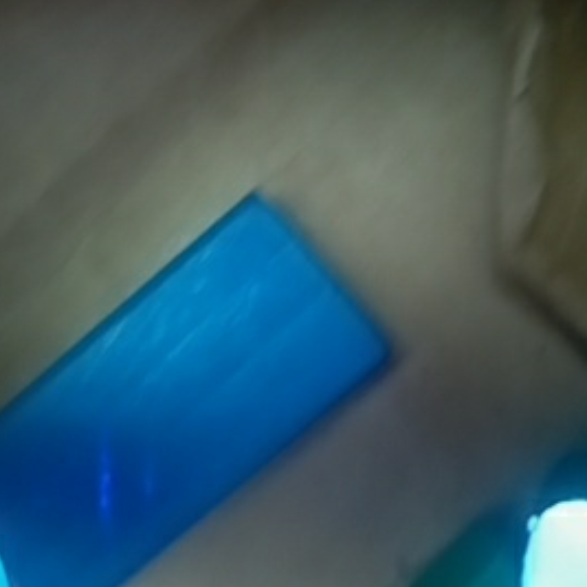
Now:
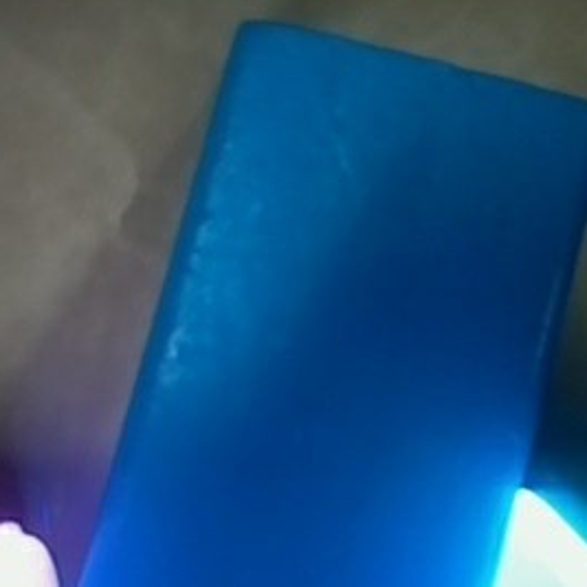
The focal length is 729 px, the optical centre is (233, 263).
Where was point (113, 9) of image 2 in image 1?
[63, 70]
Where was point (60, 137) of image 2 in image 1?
[16, 142]
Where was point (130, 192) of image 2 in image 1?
[51, 184]
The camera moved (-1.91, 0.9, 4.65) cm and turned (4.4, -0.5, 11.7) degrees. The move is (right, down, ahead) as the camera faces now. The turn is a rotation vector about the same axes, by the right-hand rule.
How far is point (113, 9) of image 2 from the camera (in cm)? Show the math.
Same point in image 1: (63, 70)
Lens distortion: small
With the camera's turn undone = (63, 70) rotated by (-4.4, 0.5, -11.7) degrees = (43, 166)
Parallax in y = 166 - 9 = 157 px
Pixels from centre = 166 - 263 = -97 px
Depth = (focal length × move down - pixels from centre × move ahead) / parallax = (729 × 0.9 - (-97) × 4.65) / 157 = (656.1 - (-451.05)) / 157 = 1107.15 / 157 = 7.1 cm
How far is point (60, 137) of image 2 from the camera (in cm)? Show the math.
Same point in image 1: (16, 142)
Lens distortion: small
With the camera's turn undone = (16, 142) rotated by (-4.4, 0.5, -11.7) degrees = (10, 244)
Parallax in y = 244 - 137 = 107 px
Pixels from centre = 244 - 263 = -19 px
Depth = (focal length × move down - pixels from centre × move ahead) / parallax = (729 × 0.9 - (-19) × 4.65) / 107 = (656.1 - (-88.35)) / 107 = 744.45 / 107 = 7.0 cm
